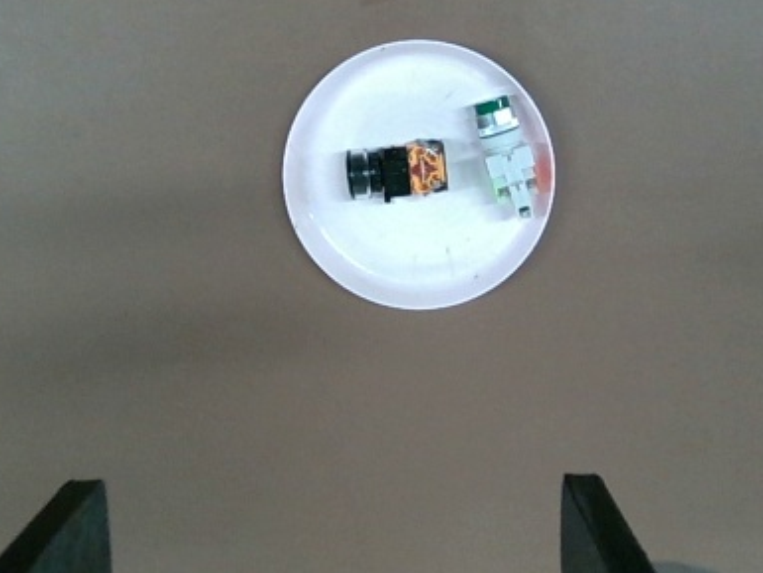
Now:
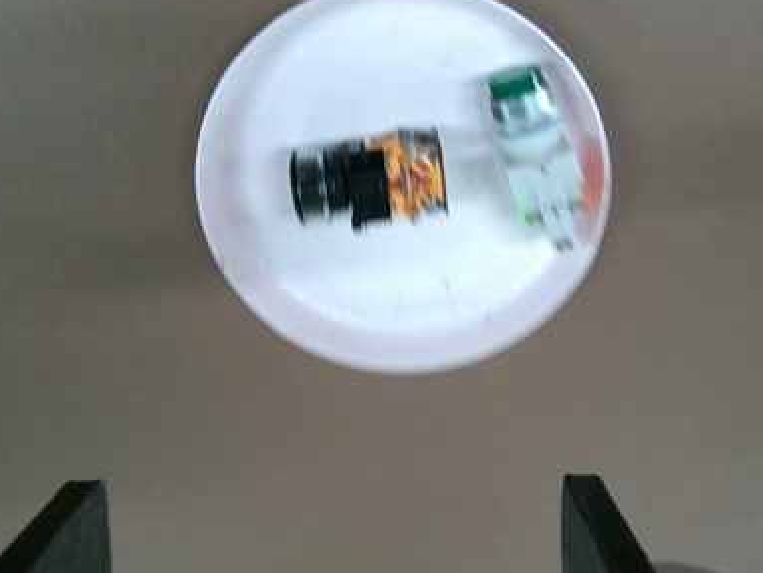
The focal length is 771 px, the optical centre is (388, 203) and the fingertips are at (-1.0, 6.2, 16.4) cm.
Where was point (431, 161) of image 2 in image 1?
[437, 155]
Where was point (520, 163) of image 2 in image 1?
[494, 154]
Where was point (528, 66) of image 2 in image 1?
[500, 96]
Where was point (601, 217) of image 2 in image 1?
[550, 199]
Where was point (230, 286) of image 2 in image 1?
[300, 243]
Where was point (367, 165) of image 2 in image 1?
[396, 156]
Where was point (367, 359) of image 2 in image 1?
[391, 301]
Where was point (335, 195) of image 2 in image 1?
[375, 178]
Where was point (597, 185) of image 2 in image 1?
[547, 176]
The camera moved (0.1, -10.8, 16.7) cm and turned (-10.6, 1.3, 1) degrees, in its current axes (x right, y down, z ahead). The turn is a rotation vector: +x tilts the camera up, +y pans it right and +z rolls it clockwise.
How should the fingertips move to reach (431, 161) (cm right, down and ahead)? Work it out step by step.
Same point in image 1: (437, 155)
Lens distortion: small
With the camera's turn undone = (437, 155) rotated by (10.6, -1.3, -1) degrees = (418, 8)
Parallax in y = 8 − 161 = -153 px
Pixels from centre = 8 − 203 = -195 px
Depth = (focal length × move down − pixels from centre × move ahead) / parallax = (771 × (-10.8) − (-195) × 16.7) / (-153) = (-8326.8 − (-3256.5)) / (-153) = -5070.3 / (-153) = 33.1 cm
Right of the camera = (x − centre x) × depth / focal length = (431 − 388) × 33.1 / 771 = 1.8 cm
Down from the camera = (y − centre y) × depth / focal length = (161 − 203) × 33.1 / 771 = -1.8 cm
Offset = (right, down, depth) − fingertips = (1.8, -1.8, 33.1) − (-1.0, 6.2, 16.4) = (2.8, -8.0, 16.7) cm
Between the fingers? no
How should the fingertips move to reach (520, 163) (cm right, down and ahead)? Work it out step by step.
Same point in image 1: (494, 154)
Lens distortion: small
With the camera's turn undone = (494, 154) rotated by (10.6, -1.3, -1) degrees = (477, 6)
Parallax in y = 6 − 163 = -157 px
Pixels from centre = 6 − 203 = -197 px
Depth = (focal length × move down − pixels from centre × move ahead) / parallax = (771 × (-10.8) − (-197) × 16.7) / (-157) = (-8326.8 − (-3289.9)) / (-157) = -5036.9 / (-157) = 32.1 cm
Right of the camera = (x − centre x) × depth / focal length = (520 − 388) × 32.1 / 771 = 5.5 cm
Down from the camera = (y − centre y) × depth / focal length = (163 − 203) × 32.1 / 771 = -1.7 cm
Offset = (right, down, depth) − fingertips = (5.5, -1.7, 32.1) − (-1.0, 6.2, 16.4) = (6.5, -7.9, 15.7) cm
Between the fingers? no
